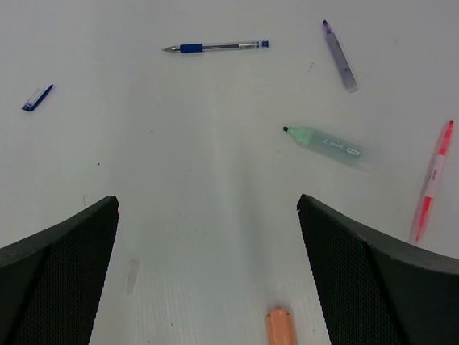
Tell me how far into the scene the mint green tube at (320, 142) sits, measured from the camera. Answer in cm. 33.6 cm
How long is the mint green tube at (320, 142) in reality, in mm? 95 mm
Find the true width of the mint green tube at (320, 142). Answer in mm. 22 mm
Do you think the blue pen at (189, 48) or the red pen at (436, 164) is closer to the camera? the red pen
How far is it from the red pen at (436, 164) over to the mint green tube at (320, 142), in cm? 12.0 cm
